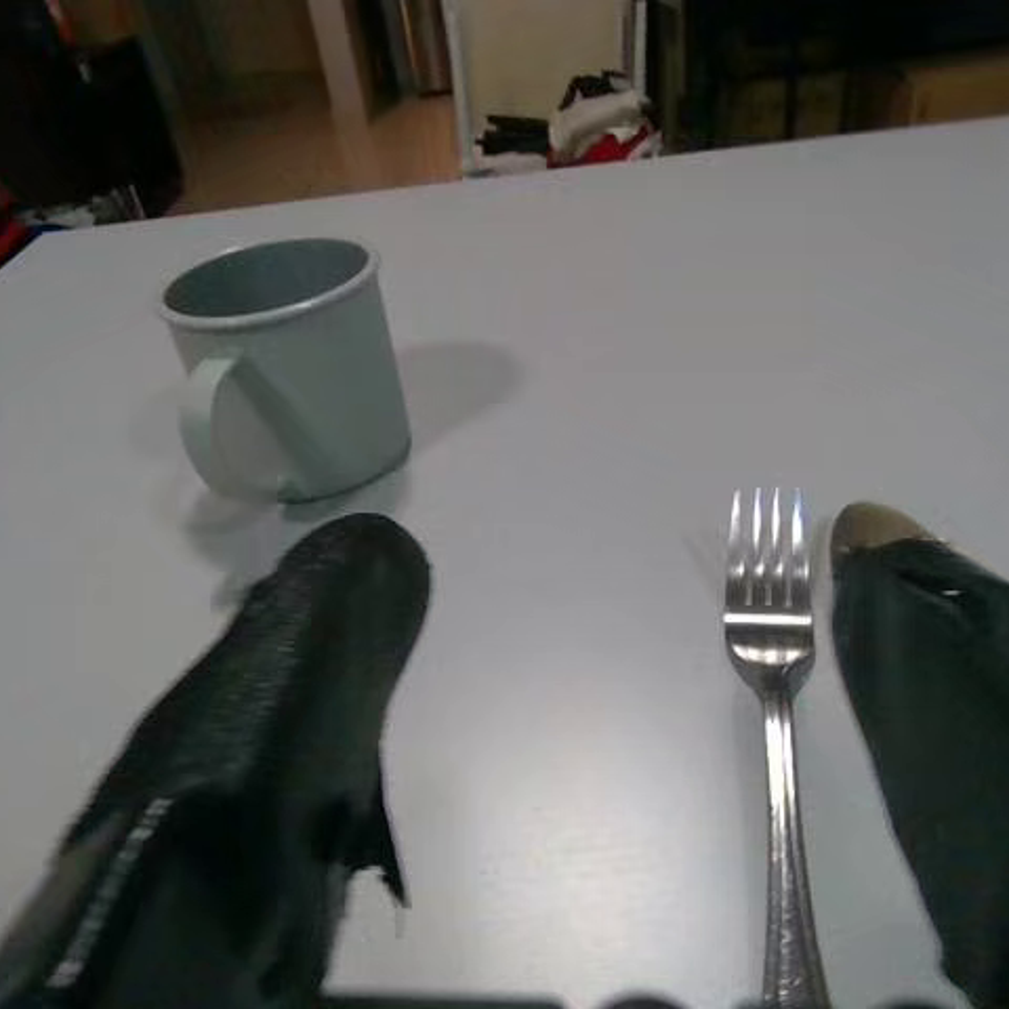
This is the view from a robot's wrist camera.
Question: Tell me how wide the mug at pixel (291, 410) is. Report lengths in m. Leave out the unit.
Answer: 0.078

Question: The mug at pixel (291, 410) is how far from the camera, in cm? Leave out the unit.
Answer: 30.2

